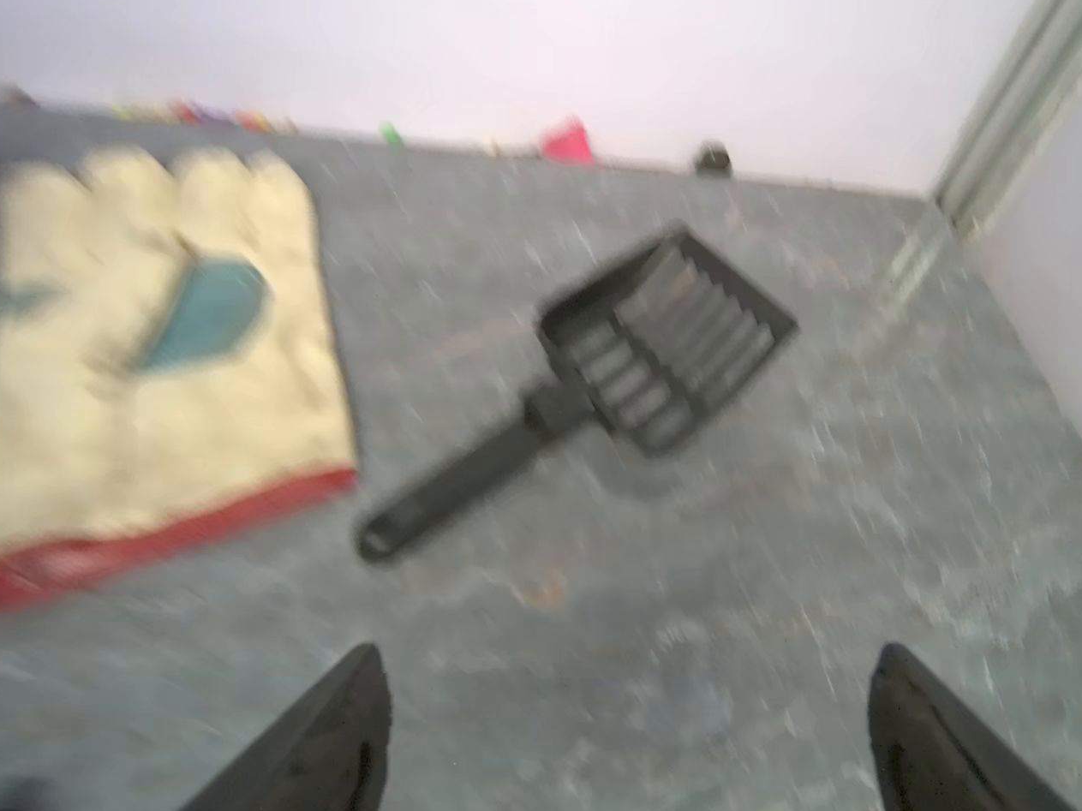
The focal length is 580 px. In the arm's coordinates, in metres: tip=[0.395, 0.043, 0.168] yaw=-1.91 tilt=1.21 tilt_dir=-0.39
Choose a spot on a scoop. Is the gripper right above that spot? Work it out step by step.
Scoop: at (667, 330)
Spot straight below the gripper: (573, 810)
Gap right in the image ≈ 0.041 m
Gap up in the image ≈ 0.211 m
Image right, in the arm's axes = (cos(yaw), sin(yaw)) = (cos(-1.91), sin(-1.91)) = (-0.333, -0.943)
Image up, in the arm's axes = (-sin(yaw), cos(yaw)) = (0.943, -0.333)
Move = gap right × image right + gap up × image up = 0.041 × (-0.333, -0.943) + 0.211 × (0.943, -0.333) = (0.185, -0.109) m
Target = tip + move = (0.395, 0.043) + (0.185, -0.109) = (0.580, -0.066) m
Length of the move = √(0.185² + (-0.109)²) = 0.215 m
Lined up (within 0.02 m)? 0.215 ≥ 0.02, so no
